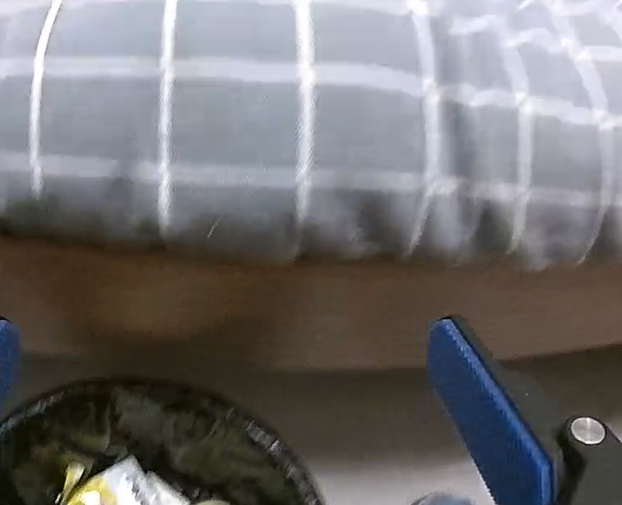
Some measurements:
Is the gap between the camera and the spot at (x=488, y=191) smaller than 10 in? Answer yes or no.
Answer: yes
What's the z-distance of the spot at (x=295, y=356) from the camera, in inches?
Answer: 13.9 in
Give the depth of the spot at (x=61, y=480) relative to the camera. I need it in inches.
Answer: 15.6 in
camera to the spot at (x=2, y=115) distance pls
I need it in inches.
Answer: 6.2 in
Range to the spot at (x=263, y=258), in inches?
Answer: 7.9 in
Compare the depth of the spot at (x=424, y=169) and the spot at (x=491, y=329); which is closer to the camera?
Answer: the spot at (x=424, y=169)
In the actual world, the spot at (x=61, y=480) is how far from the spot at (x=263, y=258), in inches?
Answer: 14.0 in
